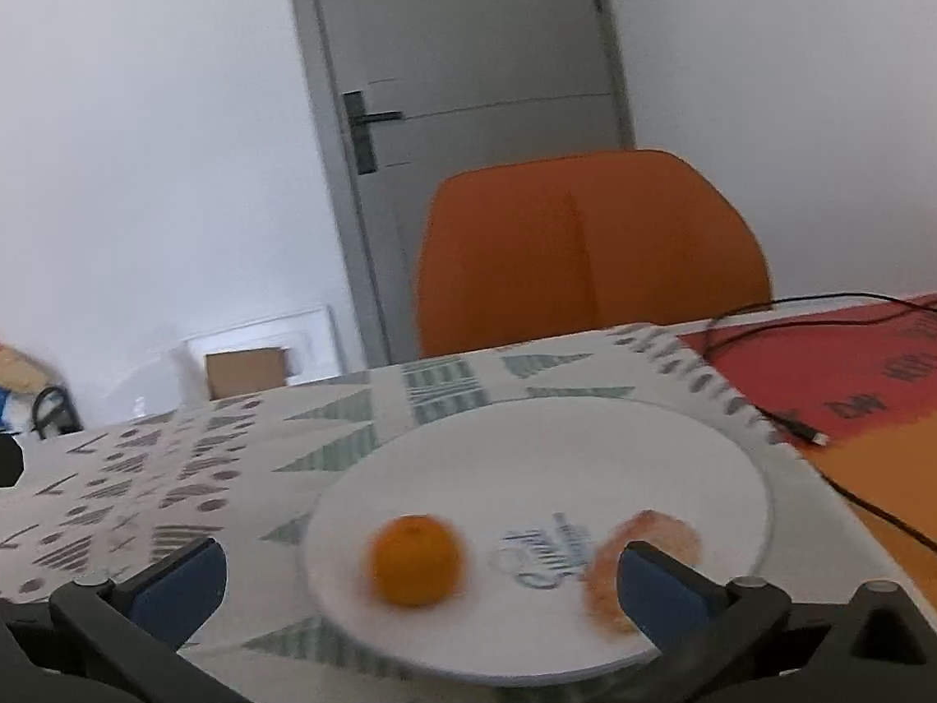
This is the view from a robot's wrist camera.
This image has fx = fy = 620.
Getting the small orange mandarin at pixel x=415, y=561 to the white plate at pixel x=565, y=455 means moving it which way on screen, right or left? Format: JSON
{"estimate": "right"}
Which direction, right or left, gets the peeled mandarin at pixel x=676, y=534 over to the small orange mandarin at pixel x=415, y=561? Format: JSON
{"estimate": "left"}
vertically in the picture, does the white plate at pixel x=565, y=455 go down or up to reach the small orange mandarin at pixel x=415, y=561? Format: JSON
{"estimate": "down"}
